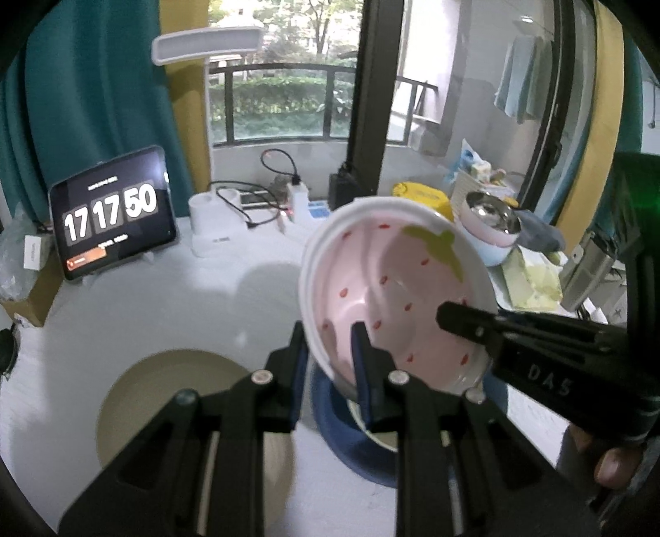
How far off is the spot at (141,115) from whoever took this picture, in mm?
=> About 266 mm
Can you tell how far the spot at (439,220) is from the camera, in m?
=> About 0.145 m
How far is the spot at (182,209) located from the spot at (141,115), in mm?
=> About 204 mm
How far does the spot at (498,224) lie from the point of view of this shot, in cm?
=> About 37.1 cm
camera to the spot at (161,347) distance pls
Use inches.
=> About 9.6 in
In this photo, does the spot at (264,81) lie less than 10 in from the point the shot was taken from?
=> No
